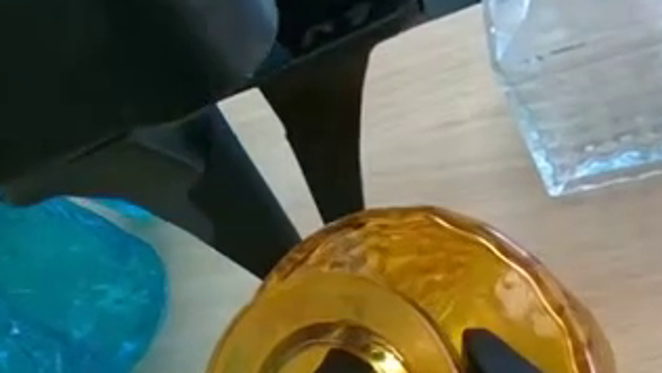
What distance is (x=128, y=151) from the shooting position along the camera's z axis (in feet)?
0.390

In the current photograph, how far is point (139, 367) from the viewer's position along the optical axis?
0.851 ft

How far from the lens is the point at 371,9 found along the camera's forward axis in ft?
0.387

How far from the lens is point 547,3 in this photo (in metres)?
0.158

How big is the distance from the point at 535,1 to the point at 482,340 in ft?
0.305

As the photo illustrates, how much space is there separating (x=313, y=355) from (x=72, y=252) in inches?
5.90

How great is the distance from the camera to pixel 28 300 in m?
0.209

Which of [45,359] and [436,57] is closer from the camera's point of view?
[45,359]

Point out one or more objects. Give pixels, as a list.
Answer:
- clear square bottle [600,26]

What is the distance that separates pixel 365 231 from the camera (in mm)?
111

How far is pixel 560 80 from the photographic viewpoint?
164mm

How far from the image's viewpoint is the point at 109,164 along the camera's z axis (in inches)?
4.69

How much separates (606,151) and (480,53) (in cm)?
7.5

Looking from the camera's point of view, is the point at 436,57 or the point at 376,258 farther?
the point at 436,57

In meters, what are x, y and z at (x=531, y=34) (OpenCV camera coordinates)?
(0.046, -0.035, 0.159)

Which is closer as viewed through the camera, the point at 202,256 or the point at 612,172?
the point at 612,172

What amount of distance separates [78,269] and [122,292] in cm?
2.0

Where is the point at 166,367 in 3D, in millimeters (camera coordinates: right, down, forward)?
(-63, 70, 256)
